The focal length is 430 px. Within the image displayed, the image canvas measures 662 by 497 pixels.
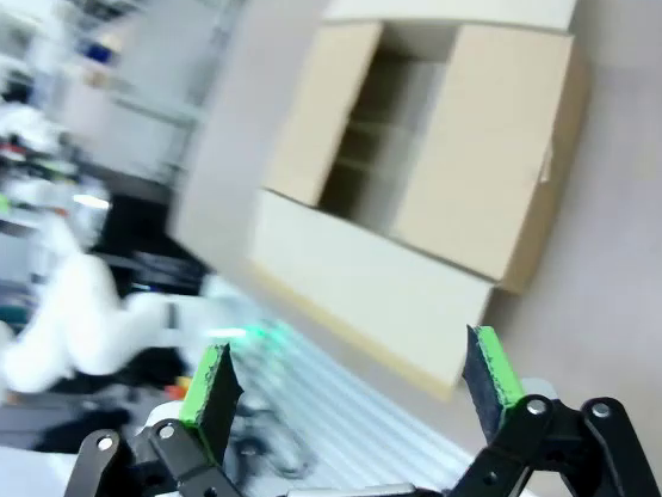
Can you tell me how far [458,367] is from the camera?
37.1 cm

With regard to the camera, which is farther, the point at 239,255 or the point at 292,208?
the point at 239,255

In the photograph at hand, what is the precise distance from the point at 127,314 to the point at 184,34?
8.997ft

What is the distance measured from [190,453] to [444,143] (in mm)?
373

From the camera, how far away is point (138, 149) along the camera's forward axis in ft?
9.563

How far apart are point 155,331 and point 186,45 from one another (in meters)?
2.586

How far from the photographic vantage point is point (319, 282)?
49.6cm

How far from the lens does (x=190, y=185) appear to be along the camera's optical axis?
3.004 feet

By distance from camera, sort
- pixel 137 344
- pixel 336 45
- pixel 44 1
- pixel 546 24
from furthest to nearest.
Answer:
pixel 44 1 → pixel 137 344 → pixel 336 45 → pixel 546 24

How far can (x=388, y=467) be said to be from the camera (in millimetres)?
669

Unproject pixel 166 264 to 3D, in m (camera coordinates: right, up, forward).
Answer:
(-0.796, -0.078, 2.005)

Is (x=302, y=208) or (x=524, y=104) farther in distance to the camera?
(x=302, y=208)

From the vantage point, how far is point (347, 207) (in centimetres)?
60.7

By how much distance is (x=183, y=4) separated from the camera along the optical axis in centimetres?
290.7

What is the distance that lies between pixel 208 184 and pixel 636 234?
76.2cm

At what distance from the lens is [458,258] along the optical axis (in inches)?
14.80

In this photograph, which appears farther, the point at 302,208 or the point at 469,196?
the point at 302,208

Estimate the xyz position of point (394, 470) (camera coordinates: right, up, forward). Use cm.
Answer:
(10.6, -37.2, 66.3)

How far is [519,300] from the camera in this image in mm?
431

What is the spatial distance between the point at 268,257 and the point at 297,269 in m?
0.059

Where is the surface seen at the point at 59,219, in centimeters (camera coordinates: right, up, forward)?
(-135.3, 14.5, 187.1)

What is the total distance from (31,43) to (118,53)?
4411 mm

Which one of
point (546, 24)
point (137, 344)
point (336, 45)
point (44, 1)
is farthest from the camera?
point (44, 1)
